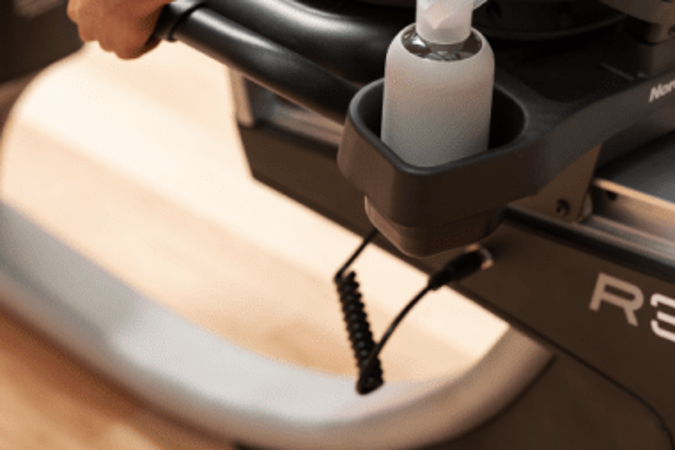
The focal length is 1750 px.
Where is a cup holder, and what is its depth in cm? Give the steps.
Location: (436, 188)
Endpoints: (341, 170), (541, 185)
Span in pixels = √((541 − 341)² + (185 − 170)²) = 201 px
True span ≈ 13.7 cm
Depth = focal length × true span ÷ span in pixels = 1750 × 13.7 ÷ 201 = 119.3 cm
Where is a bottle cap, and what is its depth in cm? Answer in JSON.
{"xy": [450, 11], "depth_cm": 118.0}
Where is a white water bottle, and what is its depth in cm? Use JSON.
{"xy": [440, 78], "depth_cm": 118.4}
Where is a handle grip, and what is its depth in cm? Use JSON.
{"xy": [192, 22], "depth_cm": 140.0}
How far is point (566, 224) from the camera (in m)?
1.378
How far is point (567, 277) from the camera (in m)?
1.386
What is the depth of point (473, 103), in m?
1.198
